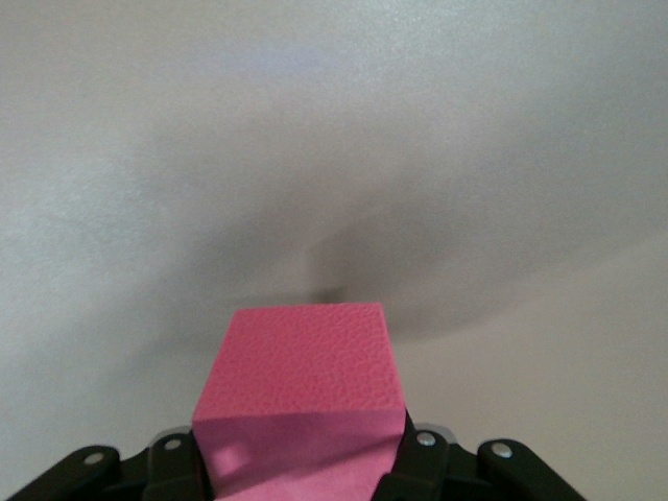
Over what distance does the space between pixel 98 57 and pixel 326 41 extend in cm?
9.5

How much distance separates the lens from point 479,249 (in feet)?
0.658

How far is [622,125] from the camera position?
7.00 inches

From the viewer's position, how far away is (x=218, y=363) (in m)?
0.129

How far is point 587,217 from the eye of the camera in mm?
194

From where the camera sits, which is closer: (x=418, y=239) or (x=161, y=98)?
(x=161, y=98)

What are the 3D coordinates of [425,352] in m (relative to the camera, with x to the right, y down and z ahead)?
(0.049, 0.056, 0.224)

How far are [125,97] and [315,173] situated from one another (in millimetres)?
88

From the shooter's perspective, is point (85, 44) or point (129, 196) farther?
point (129, 196)

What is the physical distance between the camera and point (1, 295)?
0.208 m

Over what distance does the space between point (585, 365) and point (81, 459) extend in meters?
0.242

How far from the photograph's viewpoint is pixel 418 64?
16.8cm

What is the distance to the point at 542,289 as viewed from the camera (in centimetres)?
20.9

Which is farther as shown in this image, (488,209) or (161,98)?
(488,209)

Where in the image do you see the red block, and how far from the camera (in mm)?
(302, 398), 112 mm

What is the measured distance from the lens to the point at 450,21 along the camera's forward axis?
0.162 metres

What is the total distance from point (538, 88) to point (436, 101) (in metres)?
0.044

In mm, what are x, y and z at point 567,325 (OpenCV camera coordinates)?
(125, 40, 218)
